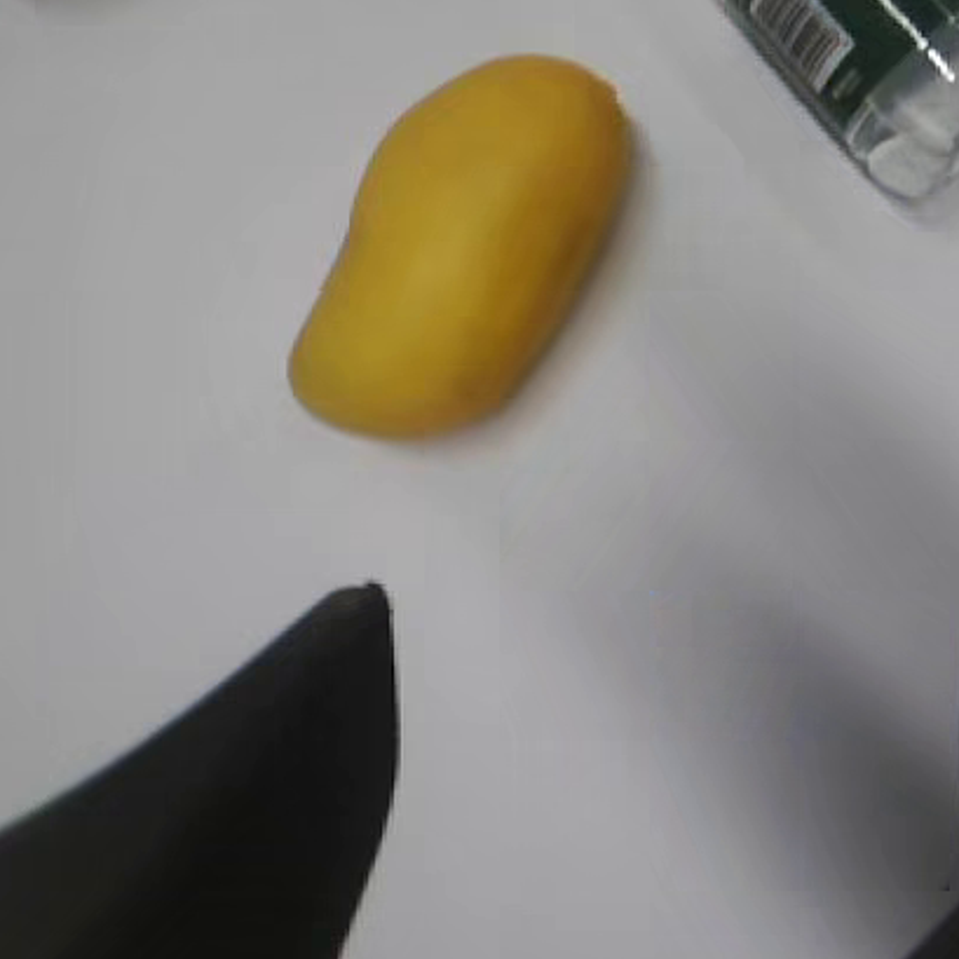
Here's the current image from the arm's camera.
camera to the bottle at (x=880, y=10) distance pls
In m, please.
0.292
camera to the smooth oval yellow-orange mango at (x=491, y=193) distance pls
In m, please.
0.295
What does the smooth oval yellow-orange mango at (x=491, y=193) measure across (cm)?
6.4
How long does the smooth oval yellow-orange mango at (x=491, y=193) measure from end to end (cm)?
11.0
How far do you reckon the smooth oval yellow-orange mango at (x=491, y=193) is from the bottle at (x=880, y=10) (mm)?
109
